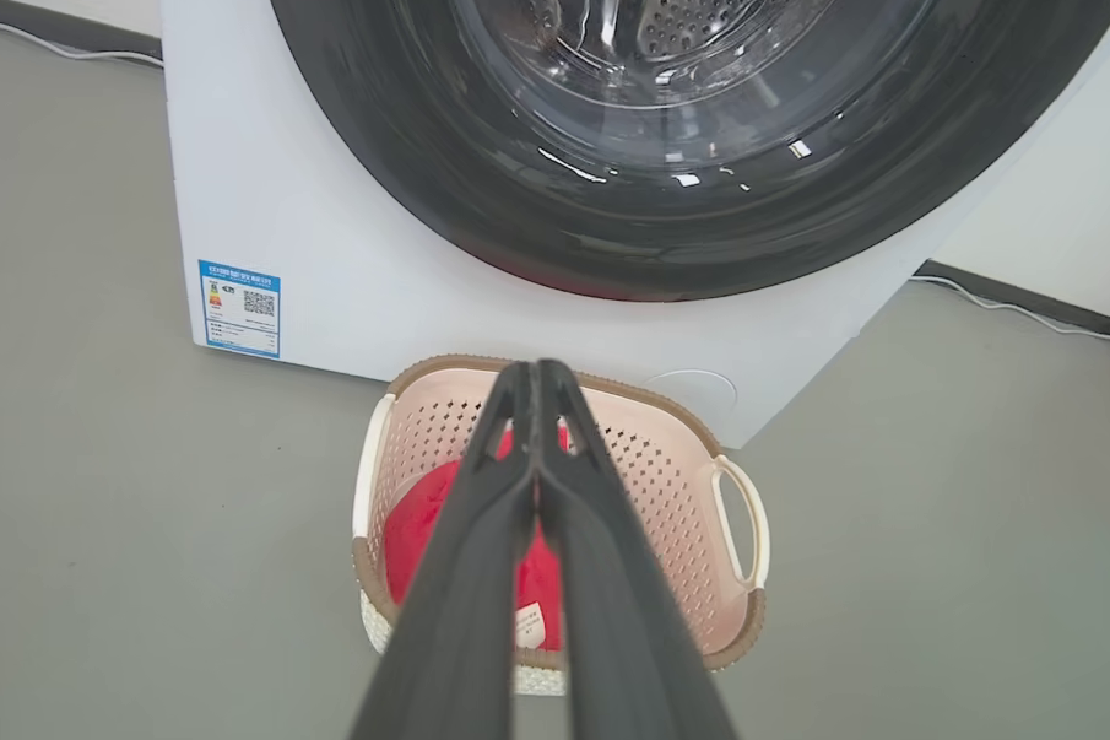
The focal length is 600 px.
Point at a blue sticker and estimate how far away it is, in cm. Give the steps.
Location: (237, 291)
Endpoints: (204, 309), (278, 310)
Apparent size = sqrt((278 - 204)^2 + (310 - 309)^2) = 74 px
Actual size: about 7.1 cm
Distance from the camera = focal length * actual size / apparent size = 600 * 7.1 / 74 = 57.6 cm
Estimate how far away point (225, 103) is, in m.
0.414
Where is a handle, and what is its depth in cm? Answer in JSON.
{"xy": [734, 471], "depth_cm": 48.1}
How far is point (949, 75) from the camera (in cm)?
36.4
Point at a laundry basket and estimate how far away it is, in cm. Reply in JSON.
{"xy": [662, 447], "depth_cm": 54.6}
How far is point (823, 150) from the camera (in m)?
0.405
